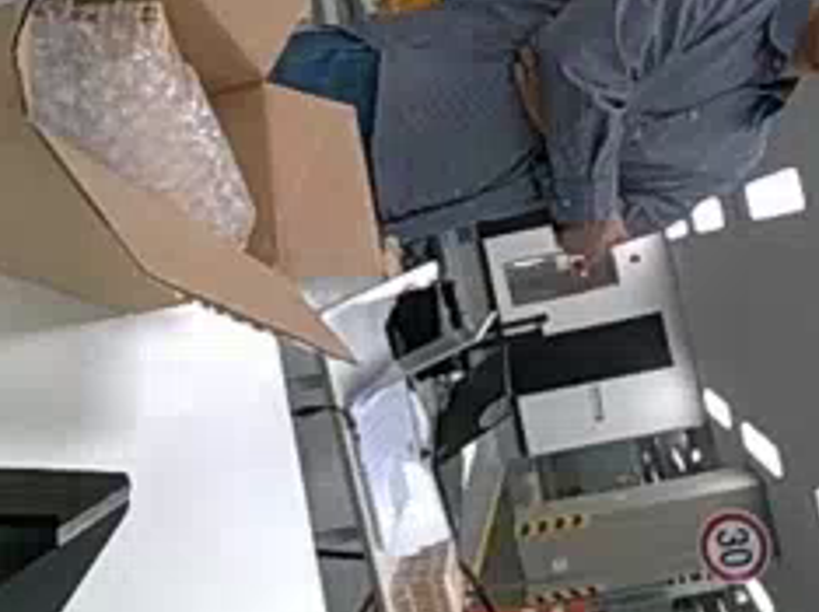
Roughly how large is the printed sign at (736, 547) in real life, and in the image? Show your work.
True span ≈ 42.9 cm
Opposite edges: (736, 512), (736, 582)
Span in the image = 582 − 512 = 70 px
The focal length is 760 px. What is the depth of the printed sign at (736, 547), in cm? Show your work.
Depth = focal length × true span ÷ span in the image = 760 × 42.9 ÷ 70 = 465.8 cm
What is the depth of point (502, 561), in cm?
769.1
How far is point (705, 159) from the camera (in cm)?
106.4
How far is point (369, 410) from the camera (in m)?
1.276
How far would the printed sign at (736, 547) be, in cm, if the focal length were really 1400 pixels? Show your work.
Depth = focal length × true span ÷ span in the image = 1400 × 42.9 ÷ 70 = 858.0 cm
